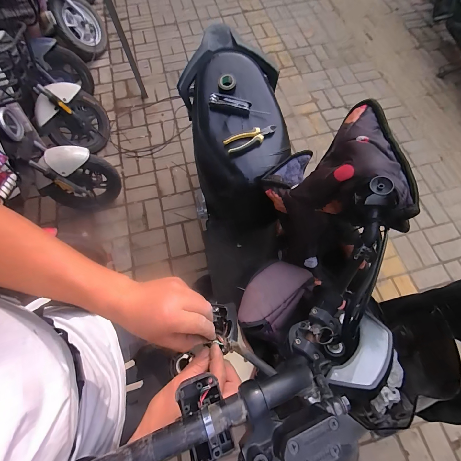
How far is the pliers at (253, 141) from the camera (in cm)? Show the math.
Edges: (224, 146), (276, 127)
True span parallel to the image plane ~ 15.5 cm
Span in pixels = sqrt((276 - 224)**2 + (146 - 127)**2) = 55 px
Focal length ~ 250 px
Depth = focal length * true span / span in pixels = 250 * 15.5 / 55 = 70.5 cm
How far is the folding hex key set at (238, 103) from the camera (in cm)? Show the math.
Edges: (208, 101), (269, 114)
True span parallel to the image plane ~ 17.1 cm
Span in pixels = sqrt((269 - 208)**2 + (114 - 101)**2) = 62 px
Depth = focal length * true span / span in pixels = 250 * 17.1 / 62 = 69.0 cm
